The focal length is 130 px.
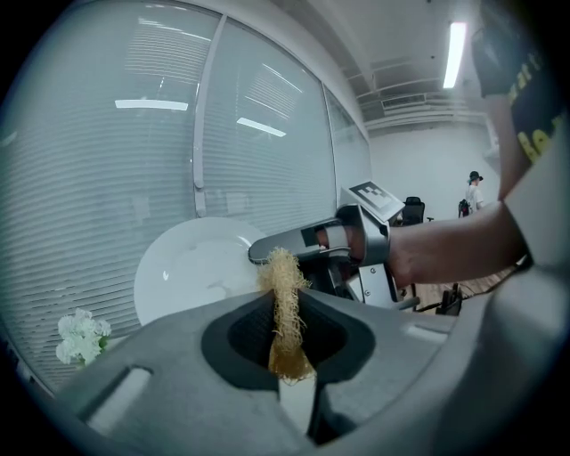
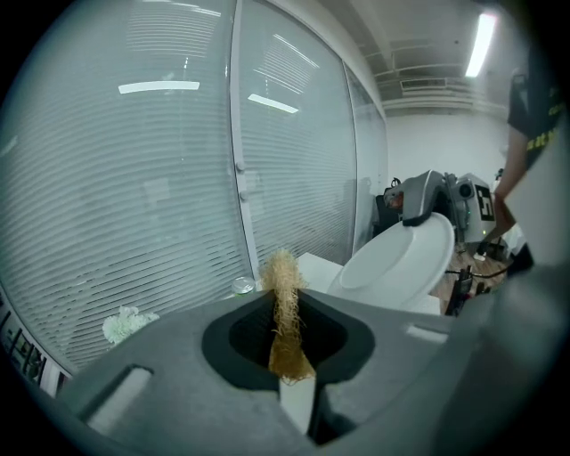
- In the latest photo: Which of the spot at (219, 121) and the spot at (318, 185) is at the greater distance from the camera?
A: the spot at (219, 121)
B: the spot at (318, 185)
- B
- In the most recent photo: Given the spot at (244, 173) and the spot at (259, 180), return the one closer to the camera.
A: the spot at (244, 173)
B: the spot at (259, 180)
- A
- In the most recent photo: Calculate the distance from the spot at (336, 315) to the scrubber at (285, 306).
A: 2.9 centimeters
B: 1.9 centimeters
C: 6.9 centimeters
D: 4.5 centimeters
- D
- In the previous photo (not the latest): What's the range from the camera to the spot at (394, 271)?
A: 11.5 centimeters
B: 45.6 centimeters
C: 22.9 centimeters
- A
